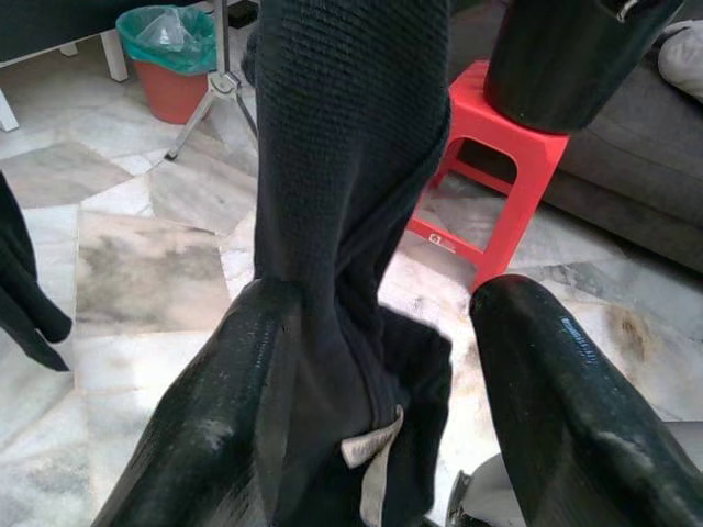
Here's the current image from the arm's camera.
(1) the cloth at <341, 219> further than 6 cm from cam
Solution: Yes
(2) Say which is nearer to the lens: the point at <166, 411> or the point at <197, 138>.
Solution: point at <166, 411>
(3) Which is the far one, the point at <301, 324> or the point at <146, 391>?
Solution: point at <146, 391>
(4) Need the closer of the point at <391, 80> and the point at <95, 203> to the camera.
Solution: point at <391, 80>
(5) Depth to the point at <183, 30>, please. (Unit: cm) Round it.
Solution: 131
(6) how far is it the point at <166, 411> to the cloth at <341, 219>
(Unit: cm) Round it.
Solution: 5
(7) For the log: distance between the point at <391, 80> and the point at <197, 138>? (Unit: cm) Round it.
Solution: 141
